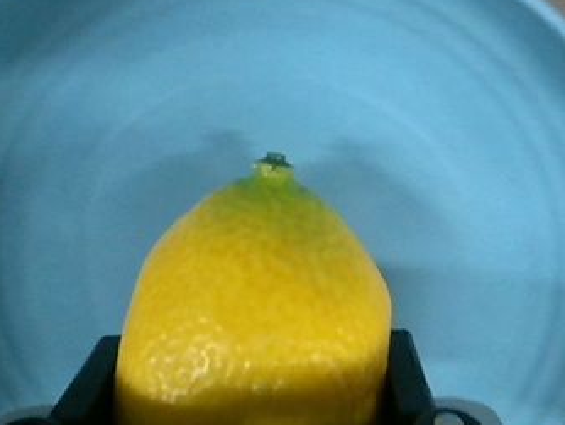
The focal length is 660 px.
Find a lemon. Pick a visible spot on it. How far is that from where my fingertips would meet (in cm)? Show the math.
Where the fingertips would meet: pixel (254, 358), depth: about 16.4 cm
Lemon: pixel (257, 322), depth: about 11.9 cm
Ahead = object depth - fingertip depth = 11.9 - 16.4 = -4.5 cm
Right of the fingertips: about 0.4 cm
Down from the fingertips: about -2.3 cm
Straight-line distance = sqrt(ahead^2 + right^2 + down^2) = sqrt((-4.5)^2 + 0.4^2 + (-2.3)^2) = 5.1 cm
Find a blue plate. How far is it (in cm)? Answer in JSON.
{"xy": [261, 33], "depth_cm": 16.2}
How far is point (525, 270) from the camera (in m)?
0.17
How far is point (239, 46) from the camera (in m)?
0.16
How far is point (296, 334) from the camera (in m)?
0.12
